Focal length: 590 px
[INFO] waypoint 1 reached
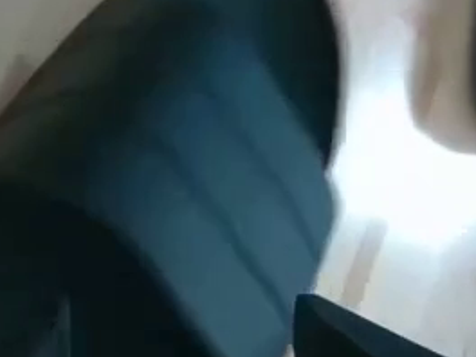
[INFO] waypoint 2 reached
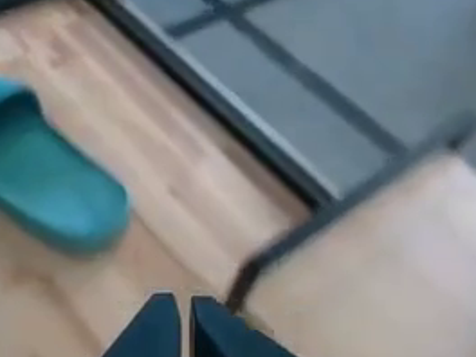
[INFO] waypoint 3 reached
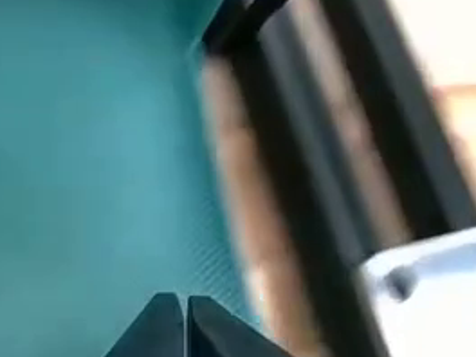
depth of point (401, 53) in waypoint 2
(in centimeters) 235 cm, roughly.
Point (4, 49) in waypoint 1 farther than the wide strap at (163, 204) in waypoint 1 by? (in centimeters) The gap is 3 cm.
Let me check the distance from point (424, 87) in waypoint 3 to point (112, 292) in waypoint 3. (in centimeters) roughly 14 cm
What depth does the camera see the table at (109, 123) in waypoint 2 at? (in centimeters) Estimated at 57 cm.
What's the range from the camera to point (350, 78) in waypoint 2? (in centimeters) Roughly 219 cm.
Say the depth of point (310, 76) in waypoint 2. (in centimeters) 214 cm, roughly.
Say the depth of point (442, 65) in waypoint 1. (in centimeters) 30 cm, roughly.
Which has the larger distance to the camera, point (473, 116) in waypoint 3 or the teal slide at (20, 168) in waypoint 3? Point (473, 116) in waypoint 3 is further away.
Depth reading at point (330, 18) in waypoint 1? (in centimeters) Close to 22 cm.
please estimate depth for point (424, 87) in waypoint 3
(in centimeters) 23 cm from the camera.
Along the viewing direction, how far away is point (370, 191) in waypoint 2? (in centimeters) Roughly 34 cm from the viewpoint.
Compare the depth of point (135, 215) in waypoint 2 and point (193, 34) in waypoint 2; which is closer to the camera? Point (135, 215) in waypoint 2 is closest.
